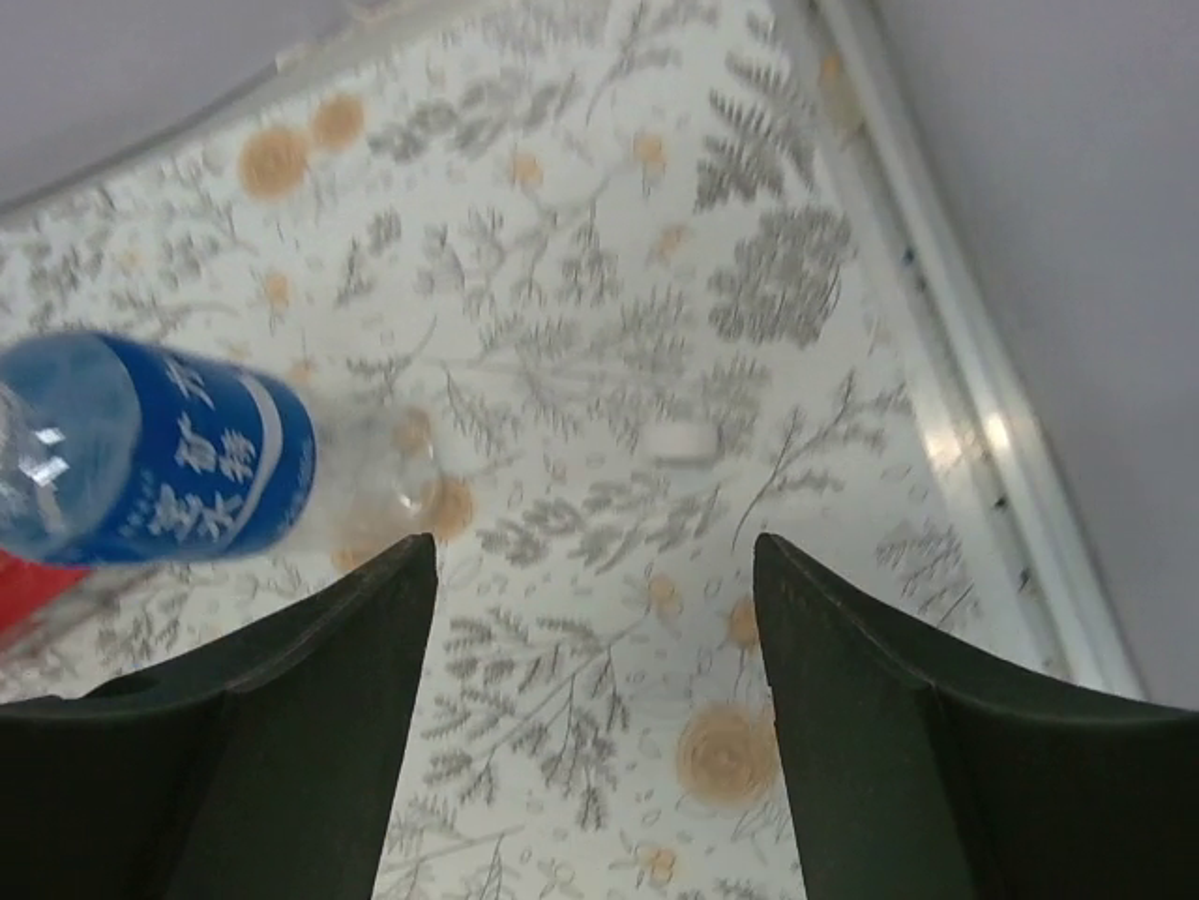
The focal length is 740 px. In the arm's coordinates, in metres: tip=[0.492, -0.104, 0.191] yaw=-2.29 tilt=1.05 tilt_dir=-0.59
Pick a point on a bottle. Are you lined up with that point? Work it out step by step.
Bottle: at (147, 454)
Spot straight below the gripper: (683, 565)
Error right in the image ≈ -0.113 m
Error up in the image ≈ 0.025 m
Image right, in the arm's axes = (cos(yaw), sin(yaw)) = (cos(-2.29), sin(-2.29)) = (-0.659, -0.752)
Image up, in the arm's axes = (-sin(yaw), cos(yaw)) = (0.752, -0.659)
Move = error right × image right + error up × image up = -0.113 × (-0.659, -0.752) + 0.025 × (0.752, -0.659) = (0.093, 0.069) m
Target = tip + move = (0.492, -0.104) + (0.093, 0.069) = (0.585, -0.035) m
Length of the move = √(0.093² + 0.069²) = 0.116 m
Lined up (within 0.02 m)? 0.116 ≥ 0.02, so no
